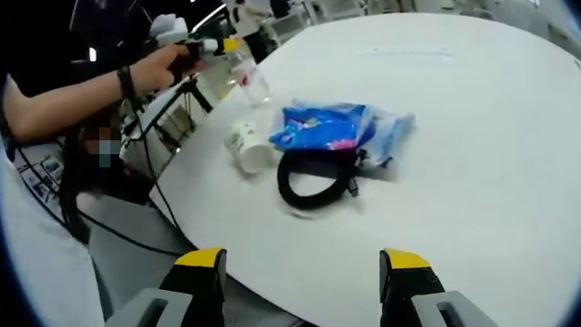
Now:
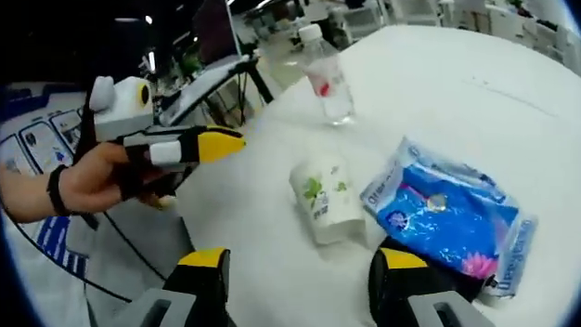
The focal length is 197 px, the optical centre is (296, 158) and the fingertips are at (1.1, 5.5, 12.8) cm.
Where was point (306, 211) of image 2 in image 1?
[237, 158]
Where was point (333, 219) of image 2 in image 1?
[245, 147]
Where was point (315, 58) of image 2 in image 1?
[236, 63]
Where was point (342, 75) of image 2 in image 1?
[256, 68]
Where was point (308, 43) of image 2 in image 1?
[229, 54]
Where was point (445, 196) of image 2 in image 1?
[316, 118]
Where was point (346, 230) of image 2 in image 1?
[263, 162]
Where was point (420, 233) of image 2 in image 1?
[301, 140]
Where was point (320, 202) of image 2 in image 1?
[239, 142]
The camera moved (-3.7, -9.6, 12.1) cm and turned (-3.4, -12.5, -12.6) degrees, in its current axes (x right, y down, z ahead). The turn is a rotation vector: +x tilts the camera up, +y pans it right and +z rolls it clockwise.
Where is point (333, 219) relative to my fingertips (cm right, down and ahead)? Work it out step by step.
Match in image 1: (245, 147)
Lens distortion: small
With the camera's turn undone = (245, 147) rotated by (3.4, 12.5, 12.6) degrees = (293, 130)
Parallax in y = 130 - 219 = -89 px
Pixels from centre = 130 - 158 = -28 px
Depth = (focal length * move down - pixels from centre * move ahead) / parallax = (197 * (-9.6) - (-28) * 12.1) / (-89) = (-1891.2 - (-338.8)) / (-89) = -1552.4 / (-89) = 17.4 cm
Right of the camera: about 3.4 cm
Down from the camera: about 5.7 cm
Offset = (right, down, depth) - fingertips = (3.4, 5.7, 17.4) - (1.1, 5.5, 12.8) = (2.3, 0.2, 4.6) cm
Is that point where the fingertips would close? no
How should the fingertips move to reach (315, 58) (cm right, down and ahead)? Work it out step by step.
Match in image 1: (236, 63)
Lens distortion: too large to triangulate
Depth by eye: about 26.9 cm
Right of the camera: about 2.7 cm
Down from the camera: about -15.1 cm
Offset = (right, down, depth) - fingertips = (2.7, -15.1, 26.9) - (1.1, 5.5, 12.8) = (1.6, -20.6, 14.1) cm
Is that point where the fingertips would close? no
